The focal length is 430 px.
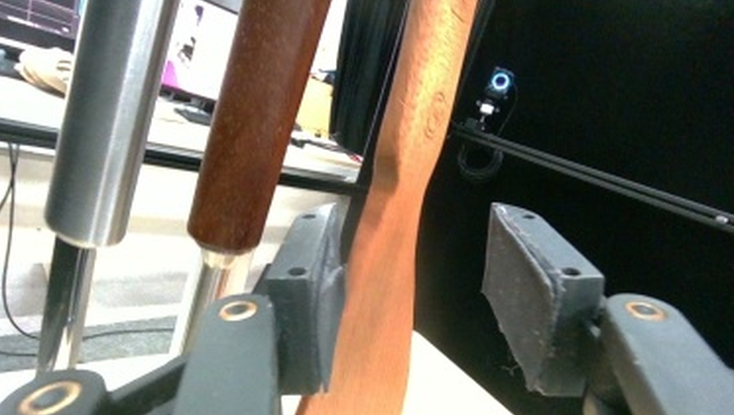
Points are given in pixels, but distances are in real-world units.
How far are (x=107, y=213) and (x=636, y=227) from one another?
122.8 cm

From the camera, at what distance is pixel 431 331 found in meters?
1.55

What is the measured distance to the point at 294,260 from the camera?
0.08m

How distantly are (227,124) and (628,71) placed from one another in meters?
1.29

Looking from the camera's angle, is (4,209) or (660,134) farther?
(4,209)

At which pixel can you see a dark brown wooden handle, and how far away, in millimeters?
(254,115), 89 millimeters

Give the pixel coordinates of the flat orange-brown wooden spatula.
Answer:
[388, 221]

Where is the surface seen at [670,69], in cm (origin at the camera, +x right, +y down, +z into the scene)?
(74.5, -33.9, 103.4)

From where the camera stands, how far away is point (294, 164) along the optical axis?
4.846 ft

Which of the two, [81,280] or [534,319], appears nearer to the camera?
[534,319]

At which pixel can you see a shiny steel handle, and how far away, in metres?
[113, 105], 0.095 metres

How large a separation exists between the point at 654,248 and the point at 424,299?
0.77m

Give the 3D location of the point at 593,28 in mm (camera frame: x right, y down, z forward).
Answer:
(629, -497, 1175)

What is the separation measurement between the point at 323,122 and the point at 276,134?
2362mm

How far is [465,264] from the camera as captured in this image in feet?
4.80

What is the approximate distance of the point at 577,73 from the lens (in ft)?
3.96

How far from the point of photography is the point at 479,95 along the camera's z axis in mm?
1424

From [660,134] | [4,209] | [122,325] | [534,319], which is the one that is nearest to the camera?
[534,319]

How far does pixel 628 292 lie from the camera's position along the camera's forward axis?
1081 mm

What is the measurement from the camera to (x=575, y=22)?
1.21m
